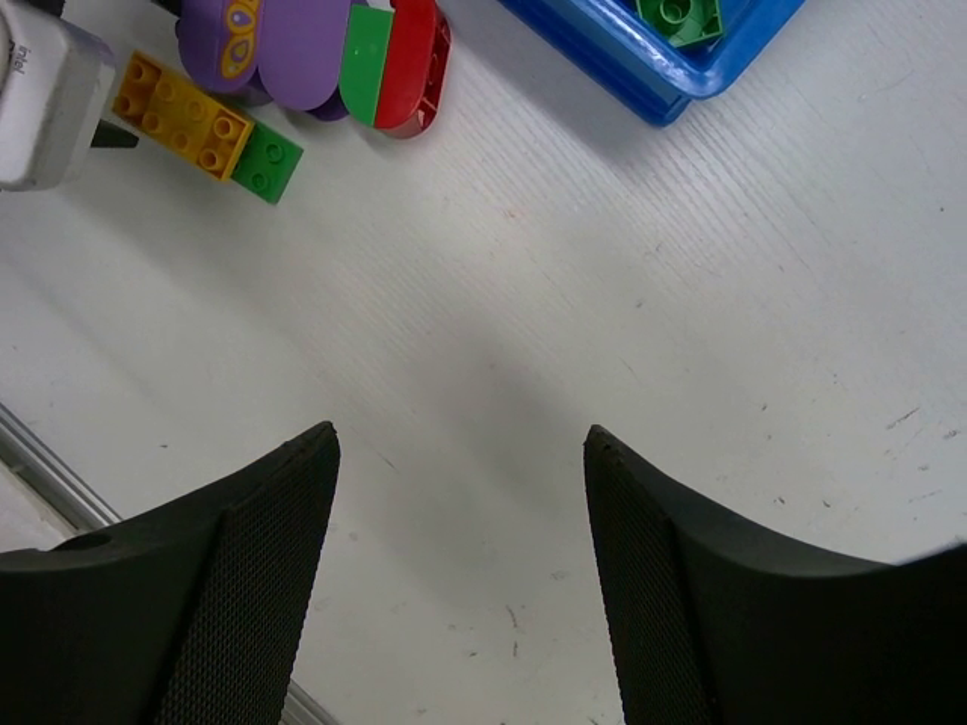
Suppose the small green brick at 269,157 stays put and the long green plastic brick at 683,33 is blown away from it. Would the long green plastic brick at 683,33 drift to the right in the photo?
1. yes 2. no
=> 1
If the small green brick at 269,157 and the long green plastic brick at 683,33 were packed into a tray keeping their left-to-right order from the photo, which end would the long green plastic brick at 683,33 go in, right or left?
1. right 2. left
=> 1
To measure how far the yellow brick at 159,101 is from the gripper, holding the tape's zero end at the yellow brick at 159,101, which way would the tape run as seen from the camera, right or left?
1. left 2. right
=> 2
